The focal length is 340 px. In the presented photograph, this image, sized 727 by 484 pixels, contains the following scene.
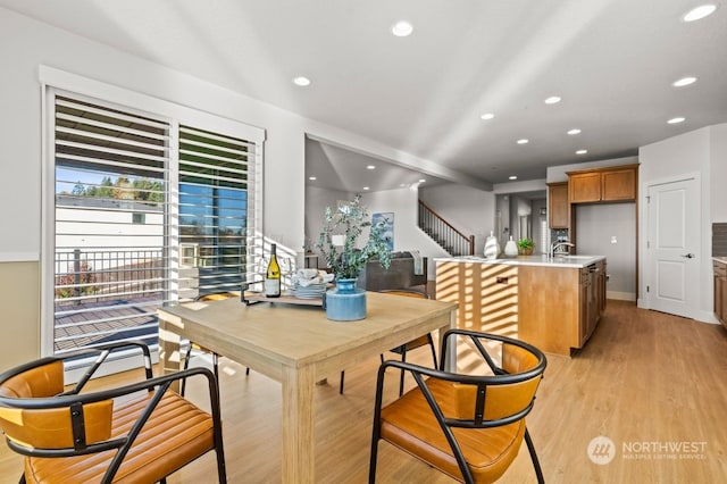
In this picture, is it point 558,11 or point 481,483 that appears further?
point 558,11

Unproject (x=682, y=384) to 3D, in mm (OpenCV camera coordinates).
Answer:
(2465, 1103, 2641)

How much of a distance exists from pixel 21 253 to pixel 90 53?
1613 mm

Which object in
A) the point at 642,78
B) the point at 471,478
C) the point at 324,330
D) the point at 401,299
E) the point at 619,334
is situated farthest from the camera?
the point at 619,334

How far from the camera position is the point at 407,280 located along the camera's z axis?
6992 mm

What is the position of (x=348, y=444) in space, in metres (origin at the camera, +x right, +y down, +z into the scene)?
(-0.08, 1.12, 1.88)

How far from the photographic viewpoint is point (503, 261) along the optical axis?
12.0ft

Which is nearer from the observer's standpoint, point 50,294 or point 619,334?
point 50,294

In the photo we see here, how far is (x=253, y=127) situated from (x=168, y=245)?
1544 millimetres

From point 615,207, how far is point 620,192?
784 mm

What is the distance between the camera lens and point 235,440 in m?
1.92

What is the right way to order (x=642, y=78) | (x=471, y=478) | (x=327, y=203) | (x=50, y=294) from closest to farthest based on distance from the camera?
(x=471, y=478) → (x=50, y=294) → (x=642, y=78) → (x=327, y=203)

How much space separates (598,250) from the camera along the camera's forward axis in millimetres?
6750

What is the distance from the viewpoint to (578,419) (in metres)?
2.13

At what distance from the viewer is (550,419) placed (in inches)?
84.3

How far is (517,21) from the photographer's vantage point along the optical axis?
240 cm

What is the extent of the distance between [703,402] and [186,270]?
423 centimetres

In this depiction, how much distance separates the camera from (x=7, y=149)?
2344 millimetres

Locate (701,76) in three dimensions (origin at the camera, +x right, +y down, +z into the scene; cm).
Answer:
(320, -156, 323)

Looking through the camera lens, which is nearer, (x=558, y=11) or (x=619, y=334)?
(x=558, y=11)

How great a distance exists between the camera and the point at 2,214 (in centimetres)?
233

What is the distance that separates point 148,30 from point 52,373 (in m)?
2.49

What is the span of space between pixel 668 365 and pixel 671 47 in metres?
2.69
